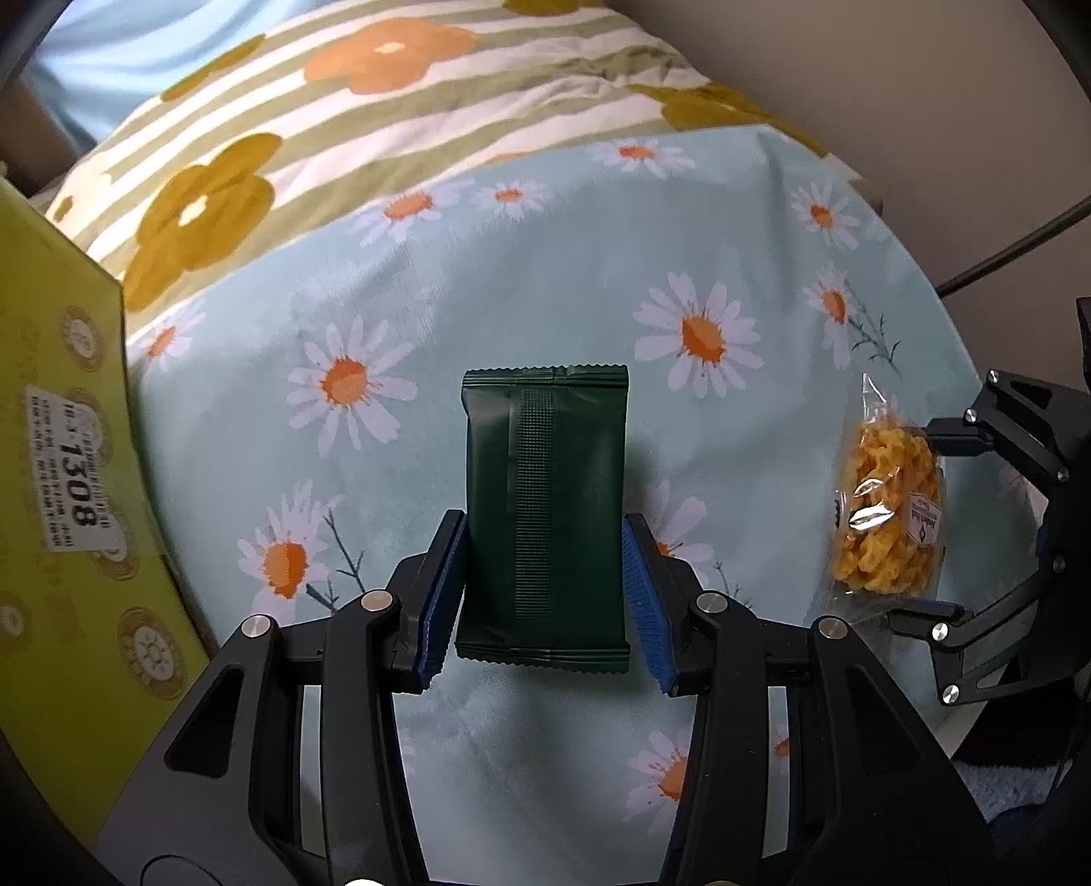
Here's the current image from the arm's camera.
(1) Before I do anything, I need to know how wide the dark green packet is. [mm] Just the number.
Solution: 44
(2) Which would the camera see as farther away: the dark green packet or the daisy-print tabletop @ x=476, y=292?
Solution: daisy-print tabletop
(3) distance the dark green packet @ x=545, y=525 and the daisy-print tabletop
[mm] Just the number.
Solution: 100
